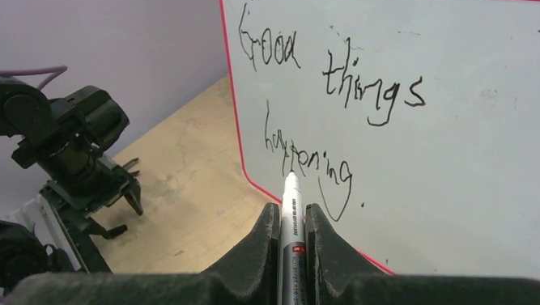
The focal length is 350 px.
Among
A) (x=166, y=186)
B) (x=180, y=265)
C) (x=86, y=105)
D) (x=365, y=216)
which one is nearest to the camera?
(x=365, y=216)

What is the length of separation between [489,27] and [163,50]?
0.69 meters

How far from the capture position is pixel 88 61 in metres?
0.71

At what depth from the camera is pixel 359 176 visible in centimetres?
37.2

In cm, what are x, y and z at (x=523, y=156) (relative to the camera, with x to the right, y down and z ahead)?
(18.0, 0.3, 23.4)

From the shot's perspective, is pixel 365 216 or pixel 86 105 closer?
pixel 365 216

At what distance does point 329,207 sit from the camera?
17.03 inches

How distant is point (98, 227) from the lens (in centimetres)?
55.5

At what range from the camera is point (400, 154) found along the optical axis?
31.8cm

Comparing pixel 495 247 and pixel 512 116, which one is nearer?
pixel 512 116

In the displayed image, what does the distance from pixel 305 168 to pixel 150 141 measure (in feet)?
1.48

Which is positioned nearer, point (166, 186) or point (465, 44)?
point (465, 44)

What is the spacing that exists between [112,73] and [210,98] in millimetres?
201

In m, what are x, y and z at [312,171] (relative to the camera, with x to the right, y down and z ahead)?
(0.053, 0.023, 0.431)

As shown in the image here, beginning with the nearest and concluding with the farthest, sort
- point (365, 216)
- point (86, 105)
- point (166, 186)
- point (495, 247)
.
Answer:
point (495, 247) → point (365, 216) → point (86, 105) → point (166, 186)

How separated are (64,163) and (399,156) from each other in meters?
0.41

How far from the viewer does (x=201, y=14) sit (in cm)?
81.5

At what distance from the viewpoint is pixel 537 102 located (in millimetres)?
217

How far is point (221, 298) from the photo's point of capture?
42mm

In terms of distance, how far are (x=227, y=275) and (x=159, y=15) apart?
2.554 ft

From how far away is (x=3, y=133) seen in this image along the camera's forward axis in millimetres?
406

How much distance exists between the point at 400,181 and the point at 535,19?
6.68 inches

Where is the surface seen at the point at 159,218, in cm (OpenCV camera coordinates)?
(-18.4, 11.2, 60.0)
